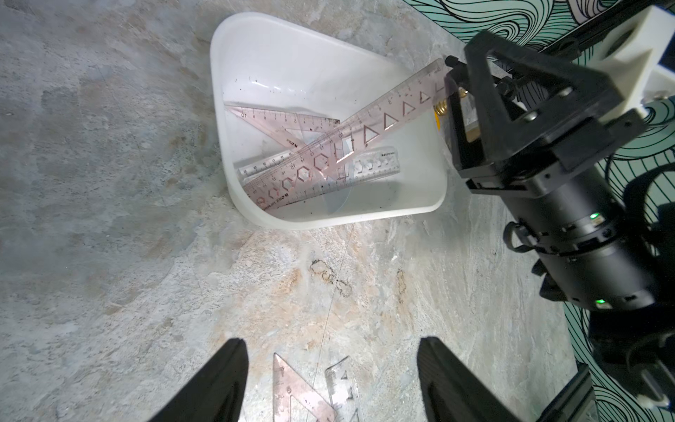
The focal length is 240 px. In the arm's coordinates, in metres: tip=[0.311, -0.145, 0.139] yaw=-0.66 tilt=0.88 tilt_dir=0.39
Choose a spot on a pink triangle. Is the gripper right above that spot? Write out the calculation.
Pink triangle: at (292, 391)
Where the gripper would land: (255, 314)
Offset right in the picture ≈ 0.038 m
Offset up in the picture ≈ -0.063 m
Picture right, in the arm's axes = (cos(yaw), sin(yaw)) = (cos(-0.66), sin(-0.66)) = (0.790, -0.613)
Picture up, in the arm's axes = (-sin(yaw), cos(yaw)) = (0.613, 0.790)
Move = offset right · picture right + offset up · picture up = 0.038 · (0.790, -0.613) + (-0.063) · (0.613, 0.790) = (-0.009, -0.073) m
Target = tip + move = (0.311, -0.145) + (-0.009, -0.073) = (0.302, -0.218) m
Distance to move = √((-0.009)² + (-0.073)²) = 0.074 m
Lined up (within 0.02 m)? 0.074 ≥ 0.02, so no
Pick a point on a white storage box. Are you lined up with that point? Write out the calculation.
White storage box: at (219, 110)
Where the gripper would land: (255, 314)
Offset right in the picture ≈ -0.049 m
Offset up in the picture ≈ 0.125 m
Picture right, in the arm's axes = (cos(yaw), sin(yaw)) = (cos(-0.66), sin(-0.66)) = (0.790, -0.613)
Picture up, in the arm's axes = (-sin(yaw), cos(yaw)) = (0.613, 0.790)
Move = offset right · picture right + offset up · picture up = -0.049 · (0.790, -0.613) + 0.125 · (0.613, 0.790) = (0.038, 0.129) m
Target = tip + move = (0.311, -0.145) + (0.038, 0.129) = (0.349, -0.016) m
Distance to move = √(0.038² + 0.129²) = 0.134 m
Lined up (within 0.02 m)? 0.134 ≥ 0.02, so no
